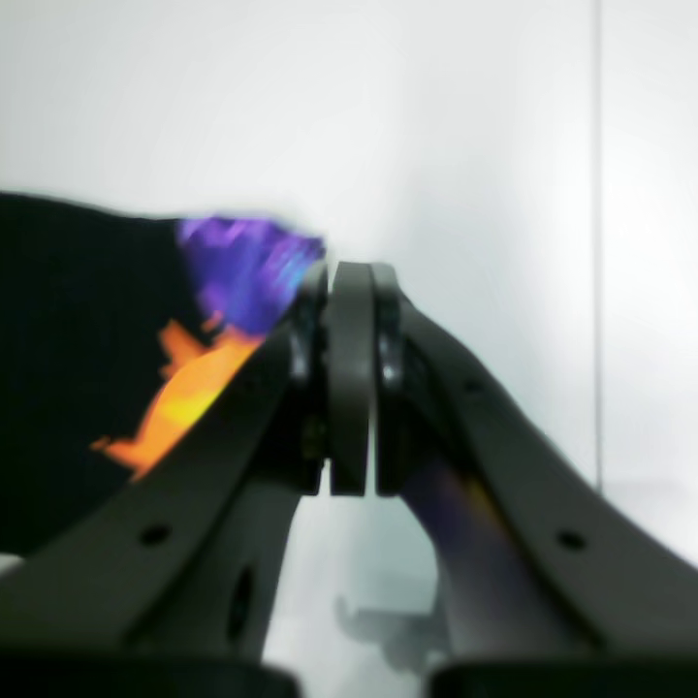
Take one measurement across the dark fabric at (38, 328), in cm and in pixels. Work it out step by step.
Physical size ≈ 21.4 cm
Opposite edges: (1, 551), (60, 203)
Size in the image = √((60 - 1)² + (551 - 203)²) = 353 px
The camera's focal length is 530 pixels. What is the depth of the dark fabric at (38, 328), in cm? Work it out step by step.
Distance = focal length · physical size / size in the image = 530 · 21.4 / 353 = 32.1 cm
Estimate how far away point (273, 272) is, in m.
0.23
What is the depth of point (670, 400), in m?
0.17
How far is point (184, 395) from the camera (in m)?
0.26
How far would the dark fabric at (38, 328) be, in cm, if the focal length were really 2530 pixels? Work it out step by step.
Distance = focal length · physical size / size in the image = 2530 · 21.4 / 353 = 153.4 cm
